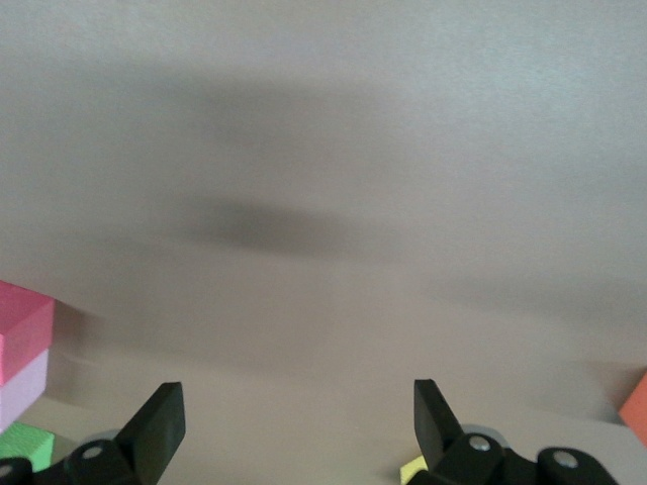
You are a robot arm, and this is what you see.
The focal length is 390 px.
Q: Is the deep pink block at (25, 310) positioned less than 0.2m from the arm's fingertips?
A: no
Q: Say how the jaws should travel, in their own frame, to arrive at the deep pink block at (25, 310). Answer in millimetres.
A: left 259mm; down 22mm; forward 187mm
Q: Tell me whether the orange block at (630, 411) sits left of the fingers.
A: no
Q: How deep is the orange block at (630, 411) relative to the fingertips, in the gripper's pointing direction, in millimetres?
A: 177mm
